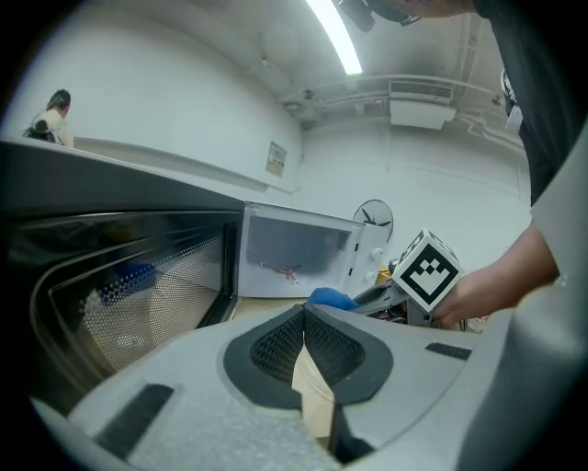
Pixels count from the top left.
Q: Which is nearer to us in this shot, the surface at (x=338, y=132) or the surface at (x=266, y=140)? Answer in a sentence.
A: The surface at (x=266, y=140) is the nearer one.
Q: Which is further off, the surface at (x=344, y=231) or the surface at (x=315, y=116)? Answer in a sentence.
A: The surface at (x=315, y=116) lies farther out.
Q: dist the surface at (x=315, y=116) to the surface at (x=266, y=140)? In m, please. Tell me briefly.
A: Around 1.24 meters, point to point.
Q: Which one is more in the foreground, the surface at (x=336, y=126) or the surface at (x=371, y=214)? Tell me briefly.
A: The surface at (x=371, y=214).
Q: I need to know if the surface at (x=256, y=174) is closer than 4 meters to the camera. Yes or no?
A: yes
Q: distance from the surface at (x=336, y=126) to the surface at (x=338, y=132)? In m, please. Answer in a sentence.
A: The distance is about 0.16 meters.
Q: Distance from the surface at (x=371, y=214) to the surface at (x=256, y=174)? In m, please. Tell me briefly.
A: roughly 1.86 meters
